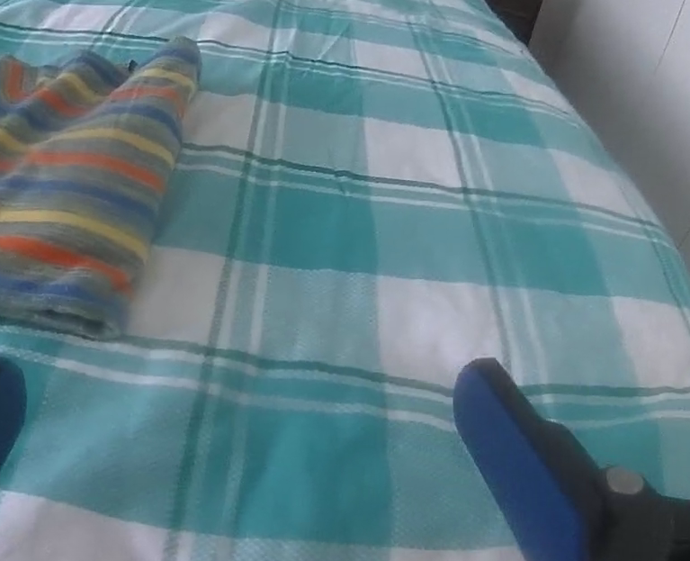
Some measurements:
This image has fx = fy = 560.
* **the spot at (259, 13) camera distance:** 57 cm
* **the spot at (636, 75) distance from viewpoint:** 132 cm
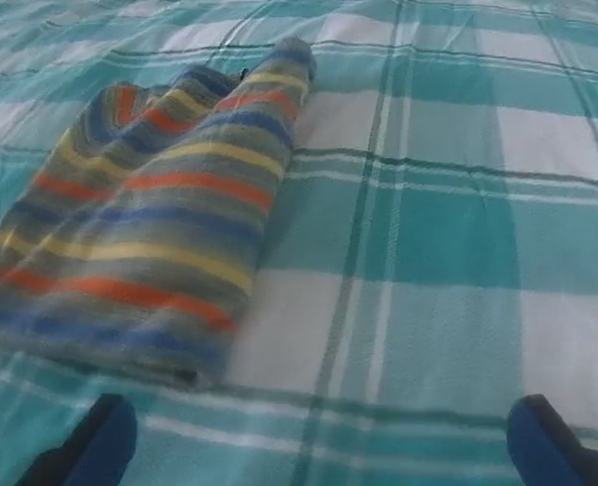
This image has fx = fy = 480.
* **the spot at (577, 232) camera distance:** 24 cm
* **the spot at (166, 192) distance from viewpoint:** 26 cm
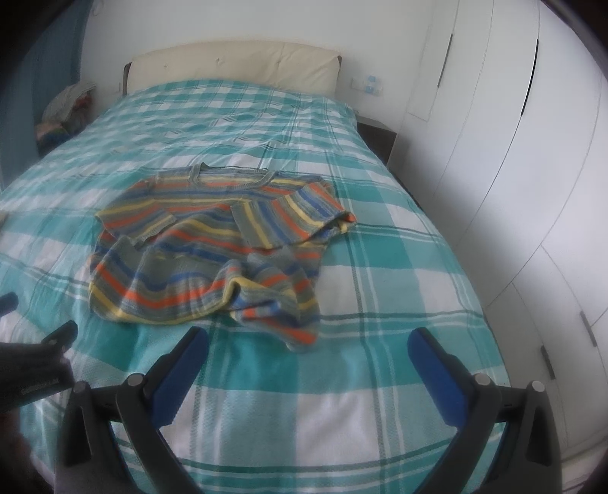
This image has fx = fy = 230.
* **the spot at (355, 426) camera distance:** 17 cm
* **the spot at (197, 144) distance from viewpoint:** 59 cm
